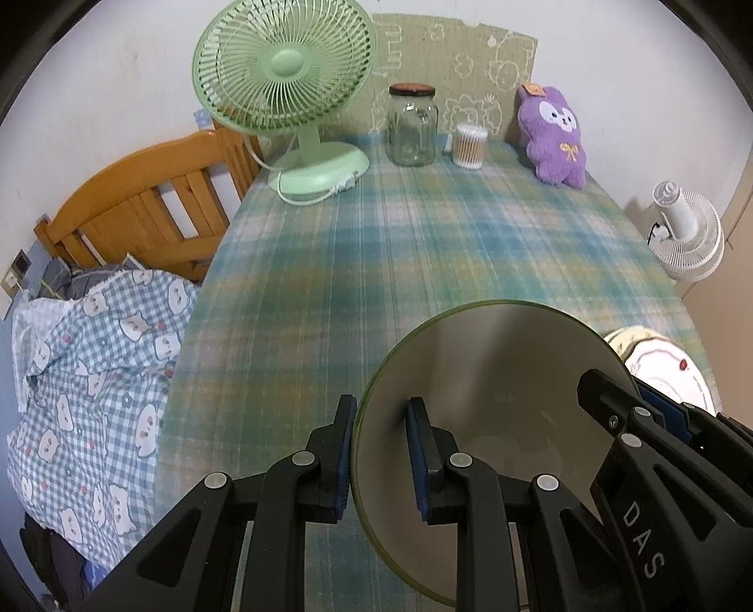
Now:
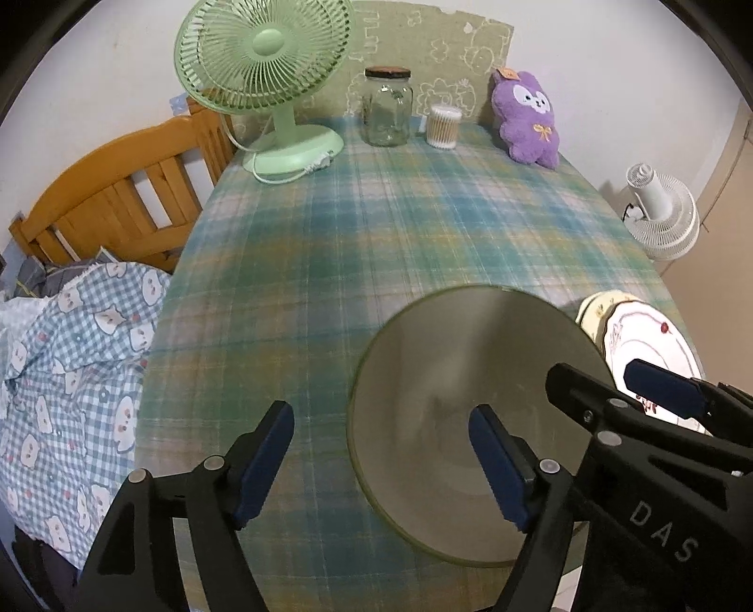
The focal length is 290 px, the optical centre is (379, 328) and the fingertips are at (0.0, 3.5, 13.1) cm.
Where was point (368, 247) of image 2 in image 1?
[390, 277]
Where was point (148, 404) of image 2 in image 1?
[171, 422]
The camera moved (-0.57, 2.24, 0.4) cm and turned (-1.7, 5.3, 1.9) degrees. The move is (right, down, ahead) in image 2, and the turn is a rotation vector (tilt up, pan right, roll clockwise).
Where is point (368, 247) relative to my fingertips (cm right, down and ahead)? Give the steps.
Match in image 1: (390, 277)
Lens distortion: too large to triangulate
Depth ~ 28.7 cm
Right of the camera ~ -1.2 cm
Down from the camera ~ -8.3 cm
Offset = (right, down, depth) - fingertips = (-1.2, -8.3, 28.7) - (0.0, 3.5, 13.1) = (-1.2, -11.8, 15.6) cm
Between the fingers? no
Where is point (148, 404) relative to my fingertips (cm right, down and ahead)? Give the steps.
Match in image 1: (171, 422)
Lens distortion: too large to triangulate
Depth ~ 19.2 cm
Right of the camera ~ -20.8 cm
Down from the camera ~ 6.8 cm
Offset = (right, down, depth) - fingertips = (-20.8, 6.8, 19.2) - (0.0, 3.5, 13.1) = (-20.8, 3.3, 6.1) cm
Between the fingers? no
